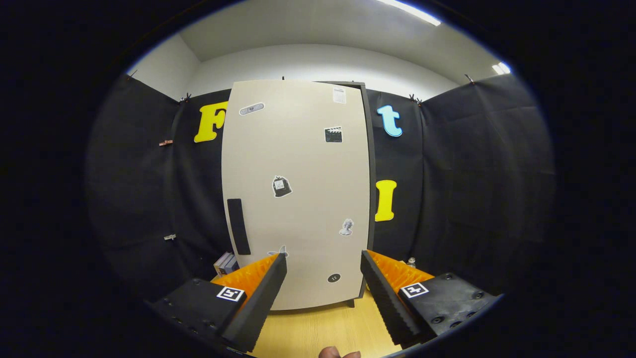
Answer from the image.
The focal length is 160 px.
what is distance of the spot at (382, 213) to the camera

106.4 centimeters

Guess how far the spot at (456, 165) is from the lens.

76.9 centimeters

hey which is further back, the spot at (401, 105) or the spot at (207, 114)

The spot at (401, 105)

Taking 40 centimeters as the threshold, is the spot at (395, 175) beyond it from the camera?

Yep

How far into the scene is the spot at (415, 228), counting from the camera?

110.4 centimeters

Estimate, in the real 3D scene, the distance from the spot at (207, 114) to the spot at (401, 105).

135.8 centimeters

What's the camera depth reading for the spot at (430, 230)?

97.9 centimeters

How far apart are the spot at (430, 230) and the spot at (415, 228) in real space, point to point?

14.1 centimeters

